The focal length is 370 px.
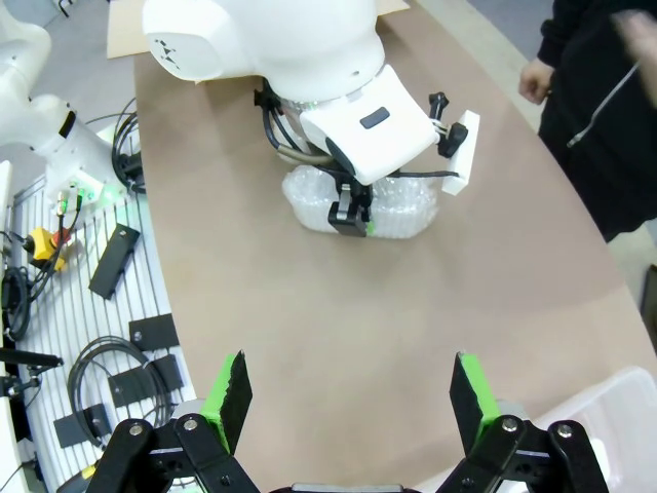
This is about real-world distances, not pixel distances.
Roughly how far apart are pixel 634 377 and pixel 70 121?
0.954 m

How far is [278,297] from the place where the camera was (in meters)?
0.458

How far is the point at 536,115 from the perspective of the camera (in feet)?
4.738

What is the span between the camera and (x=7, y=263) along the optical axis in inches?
26.50

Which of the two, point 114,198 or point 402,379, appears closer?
point 402,379

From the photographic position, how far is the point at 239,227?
496 millimetres

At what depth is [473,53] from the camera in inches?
62.60

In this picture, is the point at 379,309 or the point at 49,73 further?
the point at 49,73

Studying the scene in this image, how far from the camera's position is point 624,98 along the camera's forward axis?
0.383 metres

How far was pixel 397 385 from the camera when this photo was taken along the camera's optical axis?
1.341 feet

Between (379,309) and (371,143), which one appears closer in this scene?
(371,143)

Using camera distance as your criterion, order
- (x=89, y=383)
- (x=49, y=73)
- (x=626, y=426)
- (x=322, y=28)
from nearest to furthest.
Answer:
(x=322, y=28) < (x=626, y=426) < (x=89, y=383) < (x=49, y=73)

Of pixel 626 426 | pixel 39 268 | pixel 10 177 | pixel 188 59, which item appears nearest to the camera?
pixel 188 59

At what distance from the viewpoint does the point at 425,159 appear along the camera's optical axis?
49.9 cm

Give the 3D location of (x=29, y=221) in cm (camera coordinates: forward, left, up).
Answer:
(72.0, 75.8, 8.4)

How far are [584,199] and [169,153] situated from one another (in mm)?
750

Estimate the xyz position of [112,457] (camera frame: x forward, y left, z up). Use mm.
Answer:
(75, 56, -53)

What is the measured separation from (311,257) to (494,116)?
14.15 inches

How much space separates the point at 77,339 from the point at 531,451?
2.588 ft

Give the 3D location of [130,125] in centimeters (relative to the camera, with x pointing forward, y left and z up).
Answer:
(70.8, 43.6, 28.5)

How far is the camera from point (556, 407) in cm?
37.3

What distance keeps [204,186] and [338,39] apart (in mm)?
382

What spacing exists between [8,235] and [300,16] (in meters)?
0.946
